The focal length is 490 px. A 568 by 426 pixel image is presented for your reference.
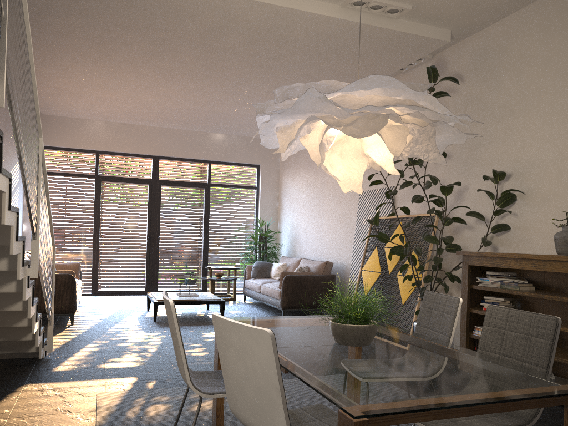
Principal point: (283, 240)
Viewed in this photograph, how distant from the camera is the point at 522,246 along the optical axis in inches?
184

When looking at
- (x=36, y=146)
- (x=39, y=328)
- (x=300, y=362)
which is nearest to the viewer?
(x=300, y=362)

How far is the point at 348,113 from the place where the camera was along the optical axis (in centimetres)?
205

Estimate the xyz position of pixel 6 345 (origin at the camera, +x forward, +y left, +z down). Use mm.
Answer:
(4448, 2509, 953)

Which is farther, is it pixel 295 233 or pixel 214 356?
pixel 295 233

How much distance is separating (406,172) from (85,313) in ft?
17.1

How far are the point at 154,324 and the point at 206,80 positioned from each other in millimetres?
3473

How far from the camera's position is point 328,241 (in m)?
8.66

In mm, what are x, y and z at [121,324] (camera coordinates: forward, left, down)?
(6709, 2216, 1158)

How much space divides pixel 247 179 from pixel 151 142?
222 cm

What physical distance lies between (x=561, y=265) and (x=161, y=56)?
4.90 m

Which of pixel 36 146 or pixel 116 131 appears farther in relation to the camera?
pixel 116 131

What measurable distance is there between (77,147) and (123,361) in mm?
6250

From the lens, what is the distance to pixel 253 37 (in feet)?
17.6

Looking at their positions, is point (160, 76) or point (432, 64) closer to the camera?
point (432, 64)

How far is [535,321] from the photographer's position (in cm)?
225

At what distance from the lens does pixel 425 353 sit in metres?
2.27

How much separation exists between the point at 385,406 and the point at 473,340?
3733 mm

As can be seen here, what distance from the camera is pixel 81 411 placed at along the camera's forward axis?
3361 millimetres

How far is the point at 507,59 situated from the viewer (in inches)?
194

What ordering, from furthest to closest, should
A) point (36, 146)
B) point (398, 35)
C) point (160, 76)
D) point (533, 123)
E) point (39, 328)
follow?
point (160, 76) > point (398, 35) > point (533, 123) > point (39, 328) > point (36, 146)

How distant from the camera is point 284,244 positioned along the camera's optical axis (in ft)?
35.0

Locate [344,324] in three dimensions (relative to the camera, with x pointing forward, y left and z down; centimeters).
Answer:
(235, -29, 40)
